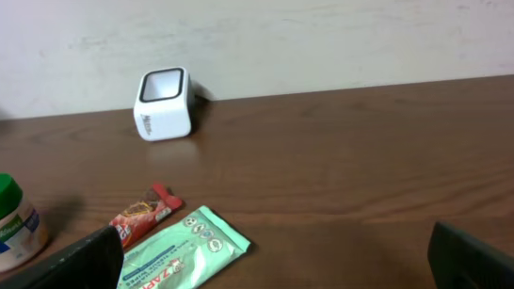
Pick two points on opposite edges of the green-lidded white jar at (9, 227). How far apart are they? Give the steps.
Physical size ≈ 9.4 cm
Edge pixels: (9, 175), (9, 269)
Size in the image = 269 - 175 = 94 px
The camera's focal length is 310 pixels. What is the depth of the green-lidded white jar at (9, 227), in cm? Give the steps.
Depth = focal length × physical size / size in the image = 310 × 9.4 / 94 = 31.0 cm
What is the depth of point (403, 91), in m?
0.559
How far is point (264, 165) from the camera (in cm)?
41.6
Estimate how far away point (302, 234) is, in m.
0.305
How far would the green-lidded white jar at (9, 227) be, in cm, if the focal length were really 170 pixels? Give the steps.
Depth = focal length × physical size / size in the image = 170 × 9.4 / 94 = 17.0 cm
